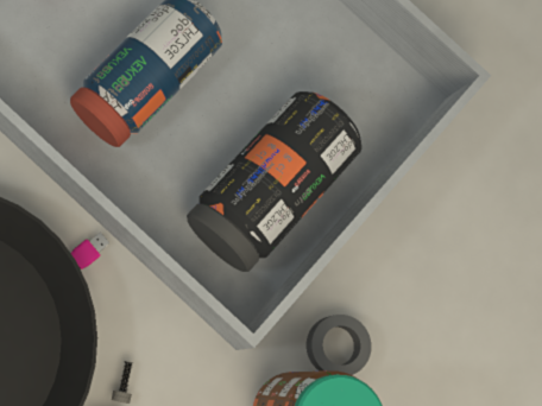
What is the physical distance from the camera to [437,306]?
901 millimetres

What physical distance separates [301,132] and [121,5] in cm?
19.9

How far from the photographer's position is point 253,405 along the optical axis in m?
0.844

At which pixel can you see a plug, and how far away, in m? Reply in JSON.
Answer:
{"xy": [89, 251], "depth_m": 0.835}

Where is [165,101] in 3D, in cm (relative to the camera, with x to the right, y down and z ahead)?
(-8.6, -8.3, 83.7)

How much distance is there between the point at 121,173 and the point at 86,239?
63 millimetres

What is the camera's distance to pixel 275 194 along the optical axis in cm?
80.8

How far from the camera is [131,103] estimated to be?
809mm

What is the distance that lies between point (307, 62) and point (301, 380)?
0.298 m

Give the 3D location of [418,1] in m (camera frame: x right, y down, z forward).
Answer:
(0.134, -0.183, 0.946)

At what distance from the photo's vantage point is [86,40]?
0.869m

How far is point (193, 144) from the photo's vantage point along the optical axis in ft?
2.870

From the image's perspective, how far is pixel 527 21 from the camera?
0.966 metres

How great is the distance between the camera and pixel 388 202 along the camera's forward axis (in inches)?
35.72
